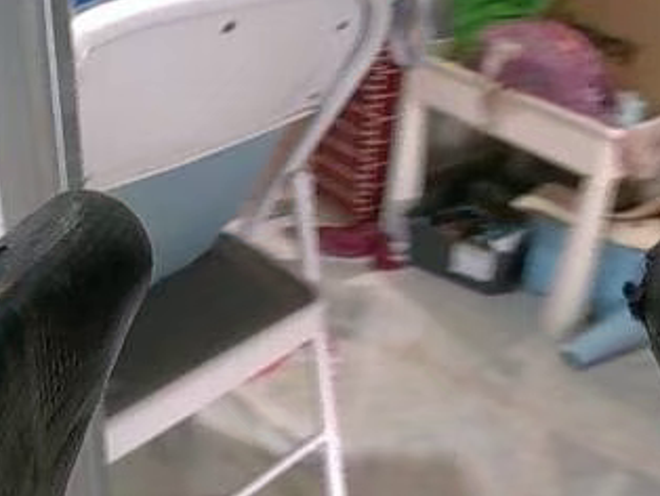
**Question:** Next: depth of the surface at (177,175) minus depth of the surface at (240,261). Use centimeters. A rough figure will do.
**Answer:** -20 centimeters

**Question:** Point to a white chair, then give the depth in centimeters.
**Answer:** (215,53), 59 centimeters

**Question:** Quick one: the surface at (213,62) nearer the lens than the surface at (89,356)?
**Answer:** nope

